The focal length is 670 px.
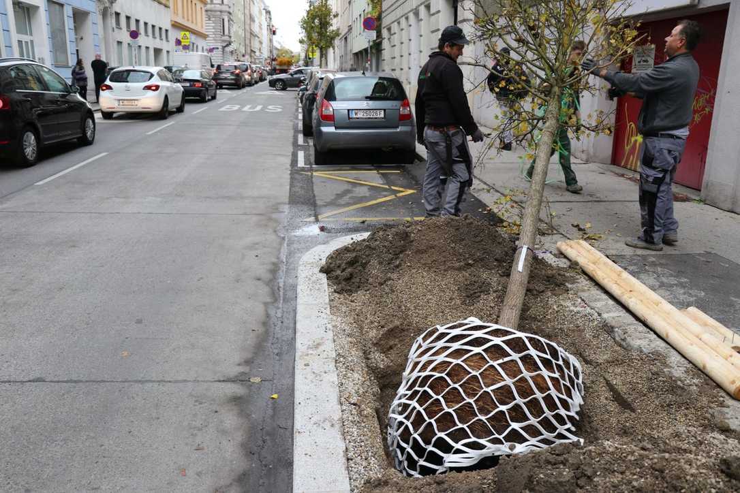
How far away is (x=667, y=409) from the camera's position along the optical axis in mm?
3234

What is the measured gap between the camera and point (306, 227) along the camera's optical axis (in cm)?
760

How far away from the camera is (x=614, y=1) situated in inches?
181

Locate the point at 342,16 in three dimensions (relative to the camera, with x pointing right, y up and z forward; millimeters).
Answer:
(-2917, 24384, 70625)

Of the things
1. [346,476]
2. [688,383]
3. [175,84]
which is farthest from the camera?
[175,84]

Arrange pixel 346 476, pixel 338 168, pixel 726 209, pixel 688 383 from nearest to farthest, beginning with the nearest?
pixel 346 476 → pixel 688 383 → pixel 726 209 → pixel 338 168

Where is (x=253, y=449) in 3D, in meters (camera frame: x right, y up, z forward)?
(-0.56, -0.98, 3.22)

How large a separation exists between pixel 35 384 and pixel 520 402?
271 cm

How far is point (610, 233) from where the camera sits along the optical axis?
21.9 ft

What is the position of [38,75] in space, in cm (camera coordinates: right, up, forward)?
(-616, 319, 1242)

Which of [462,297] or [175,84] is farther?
[175,84]

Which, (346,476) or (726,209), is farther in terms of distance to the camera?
(726,209)

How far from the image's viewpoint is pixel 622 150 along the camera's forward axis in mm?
11297

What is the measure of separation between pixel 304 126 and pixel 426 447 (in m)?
15.2

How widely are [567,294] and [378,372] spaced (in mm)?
1661

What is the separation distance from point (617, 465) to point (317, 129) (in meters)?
10.3

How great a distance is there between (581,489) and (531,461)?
0.21 metres

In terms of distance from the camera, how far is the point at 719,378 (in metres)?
3.35

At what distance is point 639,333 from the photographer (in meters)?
4.04

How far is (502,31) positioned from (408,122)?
7.03 meters

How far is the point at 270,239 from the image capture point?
7.10 m

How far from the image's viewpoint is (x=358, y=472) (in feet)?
9.55
